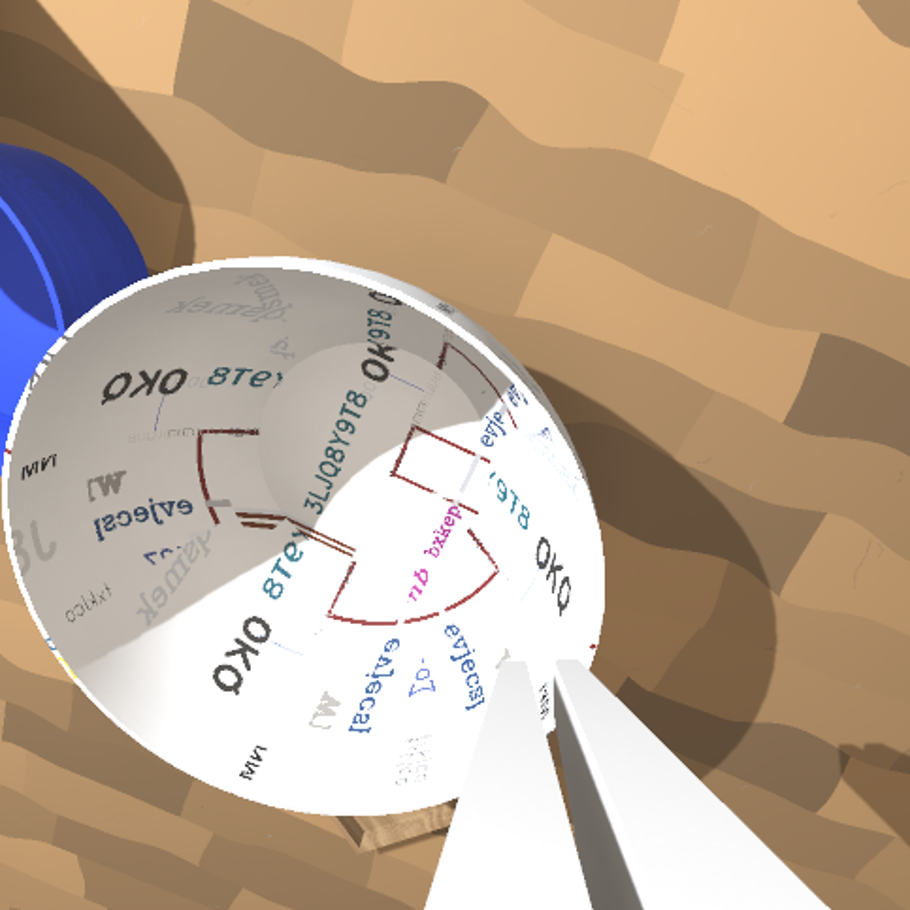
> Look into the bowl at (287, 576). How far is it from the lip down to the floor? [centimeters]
7.8
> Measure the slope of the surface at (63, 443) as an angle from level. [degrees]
81
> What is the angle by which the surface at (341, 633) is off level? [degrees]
56
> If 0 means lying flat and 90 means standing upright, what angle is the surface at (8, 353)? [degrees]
0
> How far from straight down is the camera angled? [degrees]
24
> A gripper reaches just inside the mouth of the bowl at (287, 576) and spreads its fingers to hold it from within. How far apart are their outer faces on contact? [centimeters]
15.5
